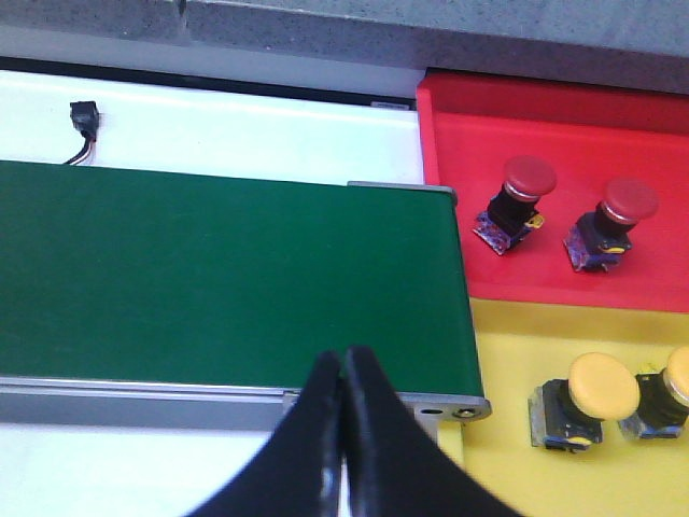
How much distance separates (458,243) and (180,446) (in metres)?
0.215

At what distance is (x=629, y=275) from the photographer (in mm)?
432

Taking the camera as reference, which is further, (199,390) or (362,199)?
(362,199)

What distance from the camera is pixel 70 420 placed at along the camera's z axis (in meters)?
0.315

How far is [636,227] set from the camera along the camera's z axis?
1.526 feet

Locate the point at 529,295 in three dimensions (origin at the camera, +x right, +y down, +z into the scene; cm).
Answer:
(13.2, 3.5, 37.3)

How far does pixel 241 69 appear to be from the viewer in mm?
507

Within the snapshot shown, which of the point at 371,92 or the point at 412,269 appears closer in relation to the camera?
the point at 412,269

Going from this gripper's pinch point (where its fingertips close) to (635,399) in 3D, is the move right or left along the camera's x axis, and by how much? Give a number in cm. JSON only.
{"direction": "right", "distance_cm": 15.4}

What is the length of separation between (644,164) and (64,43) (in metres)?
0.555

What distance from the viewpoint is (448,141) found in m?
0.507

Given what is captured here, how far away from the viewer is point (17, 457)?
0.311 meters

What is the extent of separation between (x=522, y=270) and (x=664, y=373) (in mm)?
134

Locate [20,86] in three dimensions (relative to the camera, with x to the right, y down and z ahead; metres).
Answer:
(-0.297, -0.148, 0.496)

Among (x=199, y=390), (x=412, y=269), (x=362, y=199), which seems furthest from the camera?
(x=362, y=199)

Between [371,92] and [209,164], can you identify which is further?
[371,92]

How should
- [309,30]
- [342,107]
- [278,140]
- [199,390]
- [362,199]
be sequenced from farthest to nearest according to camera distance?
[342,107], [278,140], [309,30], [362,199], [199,390]

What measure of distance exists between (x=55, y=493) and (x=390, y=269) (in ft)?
0.758

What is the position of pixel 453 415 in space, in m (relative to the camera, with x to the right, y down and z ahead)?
(0.062, 0.093, 0.294)

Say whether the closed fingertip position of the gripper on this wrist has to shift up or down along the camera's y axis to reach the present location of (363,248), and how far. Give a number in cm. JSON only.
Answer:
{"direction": "up", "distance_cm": 3.0}

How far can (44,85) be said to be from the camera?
49.9cm

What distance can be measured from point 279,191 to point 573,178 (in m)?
0.292

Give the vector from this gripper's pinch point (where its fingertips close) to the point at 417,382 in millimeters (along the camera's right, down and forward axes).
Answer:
(38, 42, 172)

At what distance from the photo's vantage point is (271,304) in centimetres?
30.8

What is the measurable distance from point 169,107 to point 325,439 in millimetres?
477

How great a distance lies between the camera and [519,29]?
1.518 feet

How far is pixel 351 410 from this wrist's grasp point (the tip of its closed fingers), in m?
0.030
